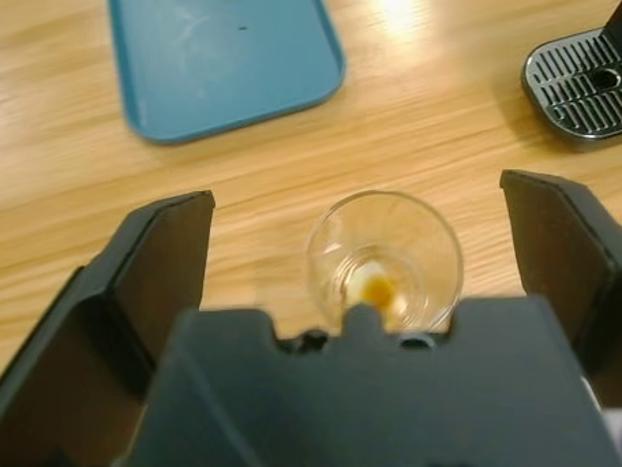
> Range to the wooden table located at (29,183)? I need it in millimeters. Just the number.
313
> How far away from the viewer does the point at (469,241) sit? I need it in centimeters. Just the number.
25.9
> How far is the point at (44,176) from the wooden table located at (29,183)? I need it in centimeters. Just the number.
1.1
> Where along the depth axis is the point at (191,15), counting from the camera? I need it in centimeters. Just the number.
34.7
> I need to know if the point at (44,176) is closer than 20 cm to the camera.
No
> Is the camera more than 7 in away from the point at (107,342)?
No
